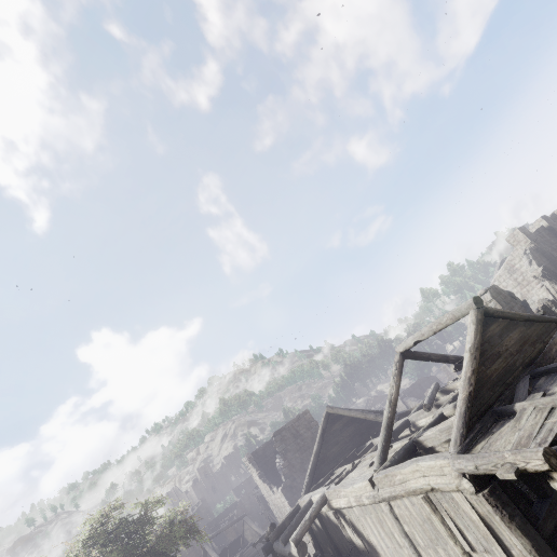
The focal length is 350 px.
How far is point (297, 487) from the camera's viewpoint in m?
27.0

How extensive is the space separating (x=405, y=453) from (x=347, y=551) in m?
6.99

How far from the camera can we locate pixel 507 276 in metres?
28.8

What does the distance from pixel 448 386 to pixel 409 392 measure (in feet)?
112

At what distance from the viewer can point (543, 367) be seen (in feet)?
32.0

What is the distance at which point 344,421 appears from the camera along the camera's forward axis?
22.2m

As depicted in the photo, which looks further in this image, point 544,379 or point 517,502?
point 544,379

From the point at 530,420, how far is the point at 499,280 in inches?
1024

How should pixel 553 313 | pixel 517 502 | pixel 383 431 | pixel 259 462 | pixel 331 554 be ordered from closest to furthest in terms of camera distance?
pixel 517 502 → pixel 383 431 → pixel 331 554 → pixel 553 313 → pixel 259 462

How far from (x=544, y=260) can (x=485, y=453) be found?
24.6 m

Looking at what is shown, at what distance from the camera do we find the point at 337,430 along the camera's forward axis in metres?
21.7

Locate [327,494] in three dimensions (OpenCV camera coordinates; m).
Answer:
(2.28, 9.87, 14.82)

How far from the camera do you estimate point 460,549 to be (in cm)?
855

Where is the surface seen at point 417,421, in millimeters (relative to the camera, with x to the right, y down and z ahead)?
(7695, 7938, 17896)

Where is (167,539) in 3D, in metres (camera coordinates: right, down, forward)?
(-5.84, 14.02, 17.96)

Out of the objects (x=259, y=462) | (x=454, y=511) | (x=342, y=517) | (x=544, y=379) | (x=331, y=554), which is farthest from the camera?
(x=259, y=462)

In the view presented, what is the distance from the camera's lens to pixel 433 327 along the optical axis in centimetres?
1276

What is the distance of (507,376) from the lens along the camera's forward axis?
10029mm

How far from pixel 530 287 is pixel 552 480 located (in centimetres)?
2691

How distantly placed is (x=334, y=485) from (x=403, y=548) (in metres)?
4.42

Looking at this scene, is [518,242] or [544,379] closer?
[544,379]

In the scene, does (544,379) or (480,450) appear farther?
(544,379)

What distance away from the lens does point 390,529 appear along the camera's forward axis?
11.4 m
